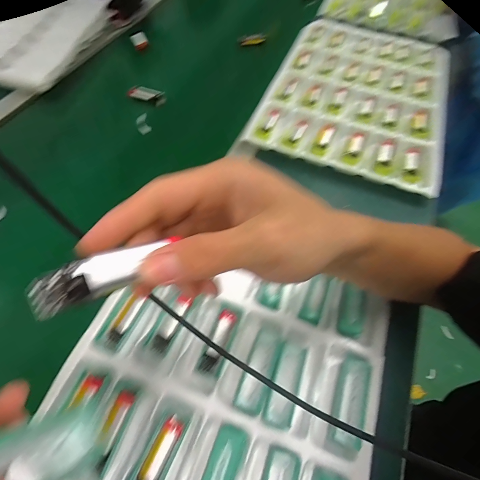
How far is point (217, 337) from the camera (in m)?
0.319
